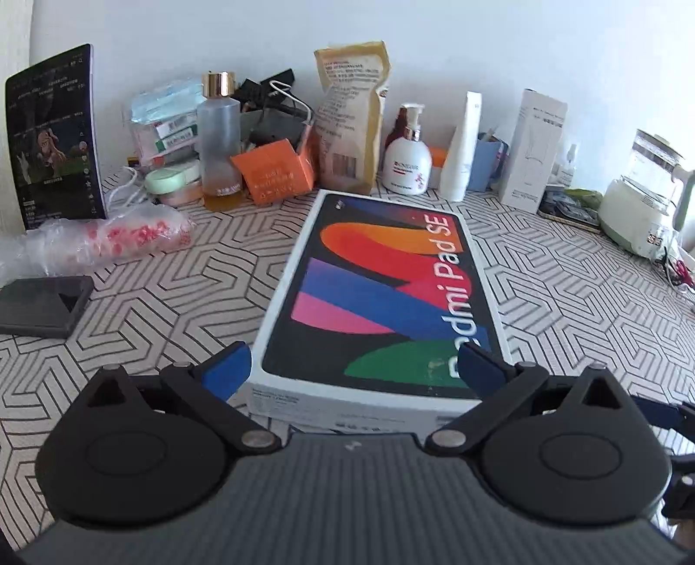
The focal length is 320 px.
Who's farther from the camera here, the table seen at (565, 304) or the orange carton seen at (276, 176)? The orange carton is the more distant one.
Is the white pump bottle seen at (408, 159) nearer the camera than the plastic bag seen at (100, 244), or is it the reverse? The plastic bag sits closer.
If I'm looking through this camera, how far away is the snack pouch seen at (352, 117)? Somewhere near 38.1 cm.
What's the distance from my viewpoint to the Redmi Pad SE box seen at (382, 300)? Approximately 23.8 cm.
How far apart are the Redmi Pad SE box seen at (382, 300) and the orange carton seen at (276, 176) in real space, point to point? ~24.4 cm
